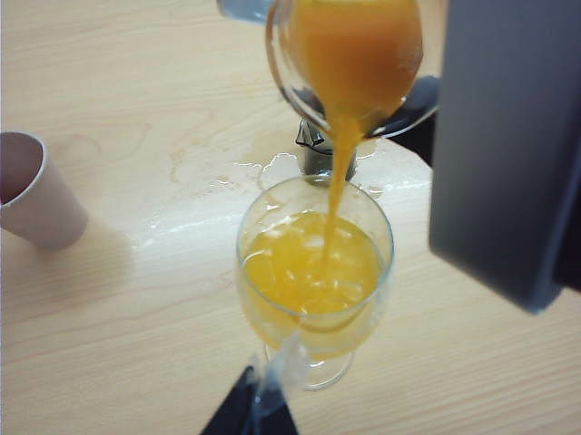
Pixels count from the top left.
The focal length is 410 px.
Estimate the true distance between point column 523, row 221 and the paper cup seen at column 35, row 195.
Roughly 35 centimetres in a straight line.
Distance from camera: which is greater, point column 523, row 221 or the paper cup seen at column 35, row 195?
The paper cup seen at column 35, row 195, it's more distant.
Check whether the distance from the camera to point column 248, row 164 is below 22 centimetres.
No.
